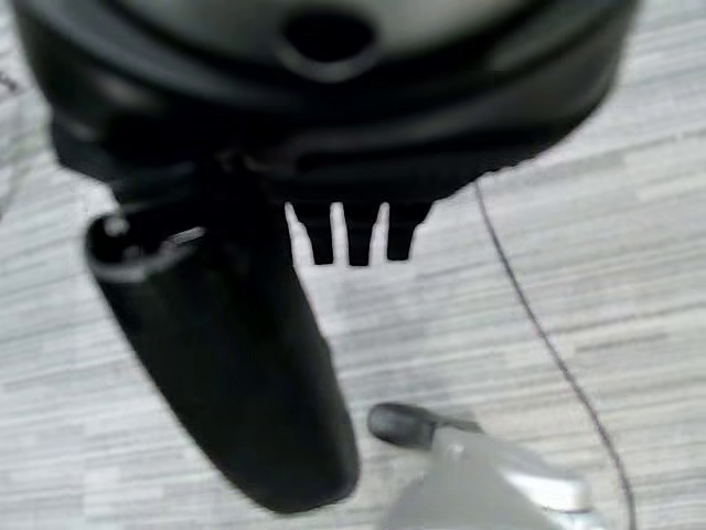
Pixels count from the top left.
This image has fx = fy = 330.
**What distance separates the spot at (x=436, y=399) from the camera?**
Roughly 60.1 cm from the viewpoint.

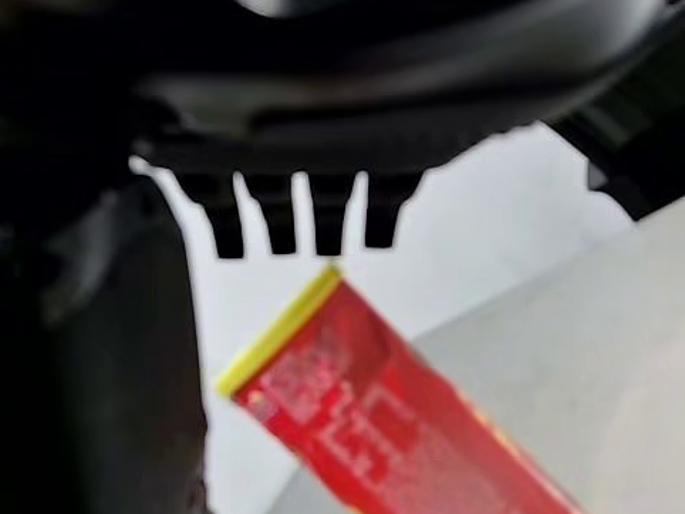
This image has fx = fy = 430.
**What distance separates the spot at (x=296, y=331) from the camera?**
Roughly 15.4 cm from the viewpoint.

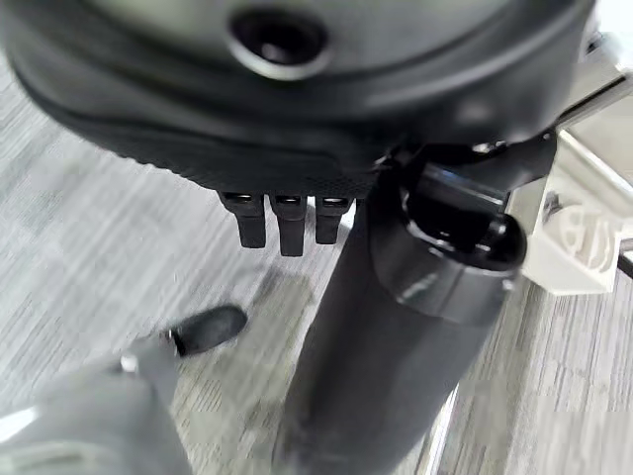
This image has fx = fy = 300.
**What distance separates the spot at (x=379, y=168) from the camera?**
Roughly 7.1 cm from the viewpoint.

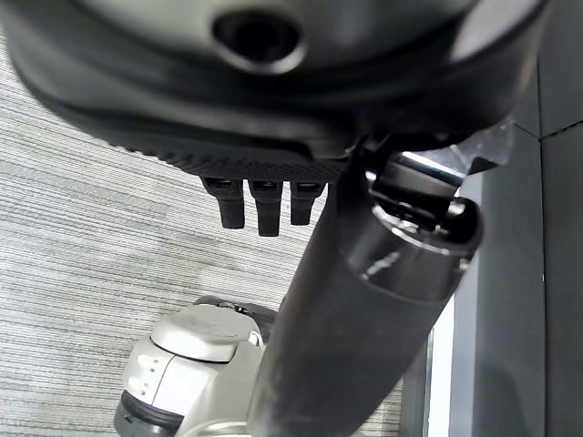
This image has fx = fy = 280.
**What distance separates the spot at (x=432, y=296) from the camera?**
Roughly 7.4 cm from the viewpoint.

